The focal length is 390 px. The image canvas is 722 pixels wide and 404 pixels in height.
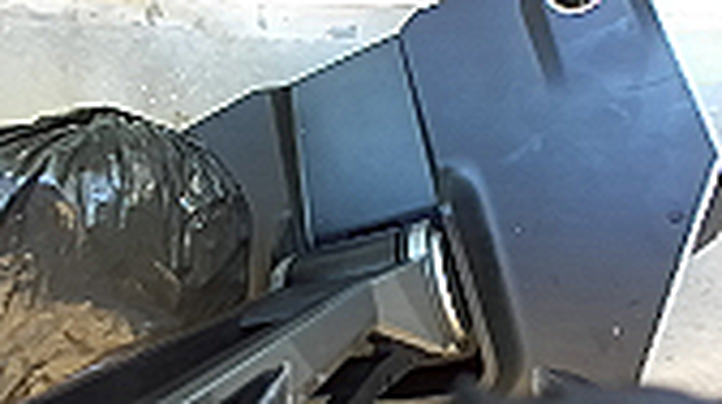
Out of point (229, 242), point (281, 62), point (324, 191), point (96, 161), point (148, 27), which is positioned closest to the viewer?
point (96, 161)

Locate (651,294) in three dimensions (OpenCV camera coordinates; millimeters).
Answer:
(254, 81, 337)

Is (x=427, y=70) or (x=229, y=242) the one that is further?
(x=427, y=70)

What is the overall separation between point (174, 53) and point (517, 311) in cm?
102.1

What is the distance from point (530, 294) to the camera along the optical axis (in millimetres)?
362

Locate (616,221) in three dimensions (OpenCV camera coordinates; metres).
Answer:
(0.231, 0.017, 0.348)

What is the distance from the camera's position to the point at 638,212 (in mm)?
342

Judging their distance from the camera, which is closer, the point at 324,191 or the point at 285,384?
the point at 285,384

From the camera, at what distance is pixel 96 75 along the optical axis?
44.36 inches

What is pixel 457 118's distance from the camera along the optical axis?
1.342 feet

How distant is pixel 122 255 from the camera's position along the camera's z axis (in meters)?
0.253

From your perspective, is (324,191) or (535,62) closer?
(535,62)

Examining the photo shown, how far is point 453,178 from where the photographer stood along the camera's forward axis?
0.401 metres

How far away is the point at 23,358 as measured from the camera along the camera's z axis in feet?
0.718

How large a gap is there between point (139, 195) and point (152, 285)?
63 mm

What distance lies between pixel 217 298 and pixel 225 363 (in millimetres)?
143

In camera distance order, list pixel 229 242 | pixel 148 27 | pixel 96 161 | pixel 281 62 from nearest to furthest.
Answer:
pixel 96 161 → pixel 229 242 → pixel 281 62 → pixel 148 27

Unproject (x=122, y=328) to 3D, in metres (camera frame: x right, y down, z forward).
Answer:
(-0.152, 0.081, 0.248)

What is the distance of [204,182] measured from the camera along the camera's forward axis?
0.306 meters

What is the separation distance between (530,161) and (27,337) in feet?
1.329

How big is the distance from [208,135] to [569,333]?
1.683 feet

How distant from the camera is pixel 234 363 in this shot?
17.0 centimetres

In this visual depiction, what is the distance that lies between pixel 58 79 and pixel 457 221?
1377 millimetres
